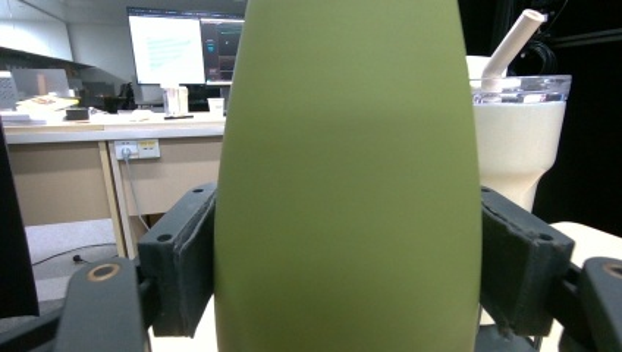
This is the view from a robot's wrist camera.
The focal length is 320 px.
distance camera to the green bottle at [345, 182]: 6 centimeters
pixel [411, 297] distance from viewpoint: 6 centimeters
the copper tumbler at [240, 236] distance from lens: not in this picture
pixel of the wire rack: not in the image
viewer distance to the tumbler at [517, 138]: 22 centimeters
